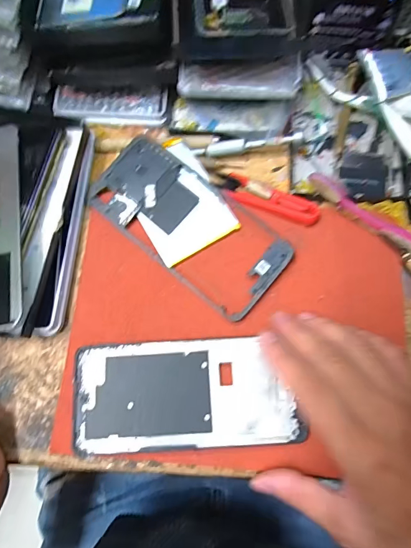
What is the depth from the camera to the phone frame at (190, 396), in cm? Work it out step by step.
Opposite edges: (74, 409), (292, 396)
True size parallel to the image plane ≈ 15.8 cm
Apparent size = √((292 − 74)² + (409 − 396)²) = 218 px
Focal length ≈ 370 px
Depth = focal length × true size / apparent size = 370 × 15.8 / 218 = 26.8 cm
